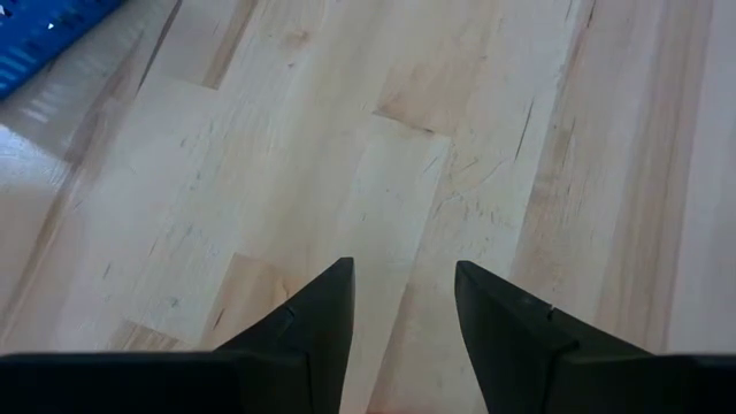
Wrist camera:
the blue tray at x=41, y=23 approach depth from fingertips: 12 centimetres
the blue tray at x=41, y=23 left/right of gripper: Left
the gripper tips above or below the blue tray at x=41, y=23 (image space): Below
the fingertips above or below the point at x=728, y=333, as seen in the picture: Above
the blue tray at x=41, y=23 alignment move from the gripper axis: Left by 19 centimetres and up by 8 centimetres
